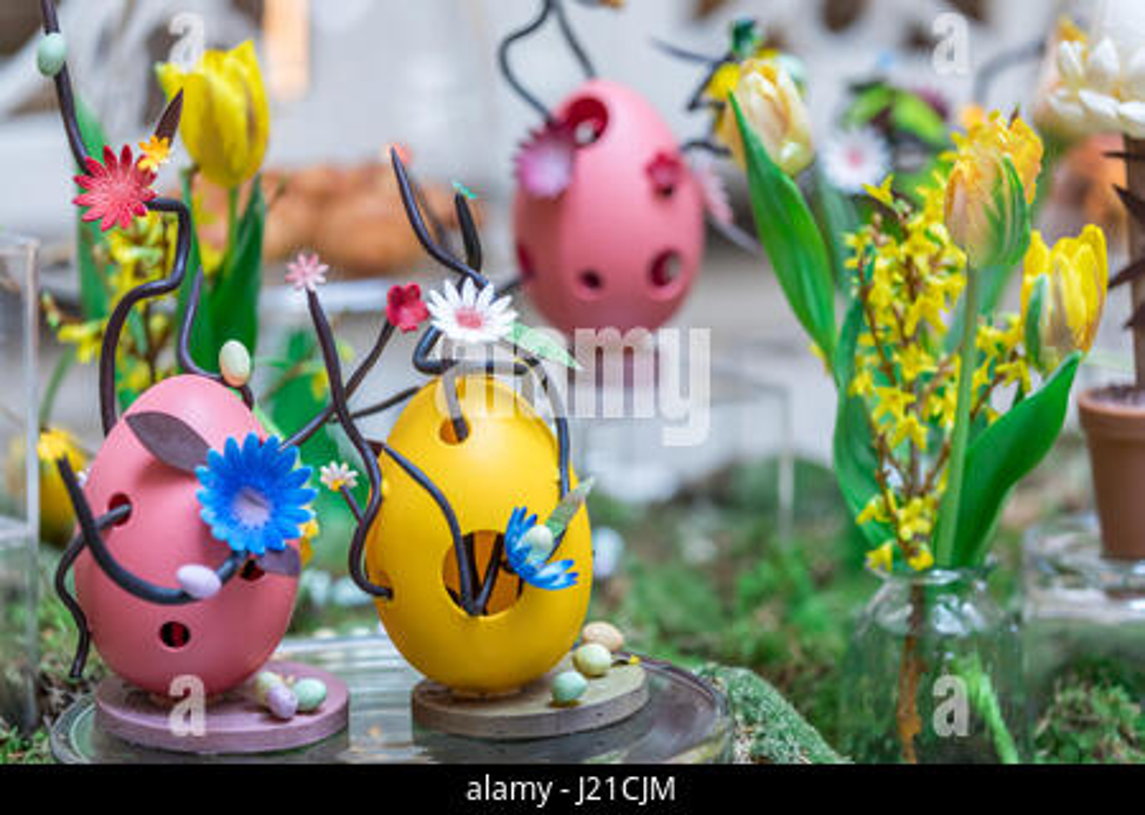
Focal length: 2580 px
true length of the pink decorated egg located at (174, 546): 0.14 m.
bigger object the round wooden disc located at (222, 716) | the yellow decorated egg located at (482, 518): The yellow decorated egg.
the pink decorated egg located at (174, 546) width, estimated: 0.10 m.
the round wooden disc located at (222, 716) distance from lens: 1.19 m.
